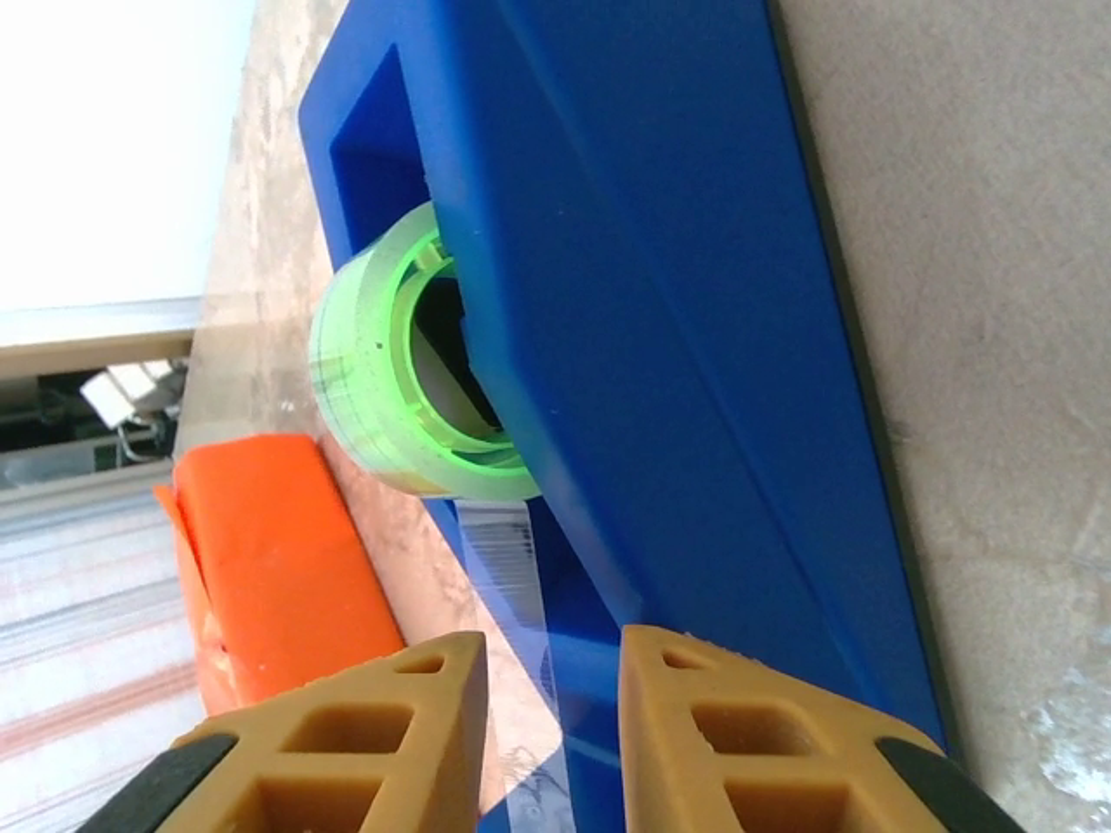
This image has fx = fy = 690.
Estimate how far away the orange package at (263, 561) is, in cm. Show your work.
Physical span ≈ 8.4 cm
Edges: (183, 591), (355, 527)
Span in pixels = √((355 − 183)² + (591 − 527)²) = 184 px
Depth = focal length × physical span ÷ span in pixels = 690 × 8.4 ÷ 184 = 31.5 cm
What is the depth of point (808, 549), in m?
0.10
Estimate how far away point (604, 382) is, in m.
0.09
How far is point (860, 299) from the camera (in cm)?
11.5
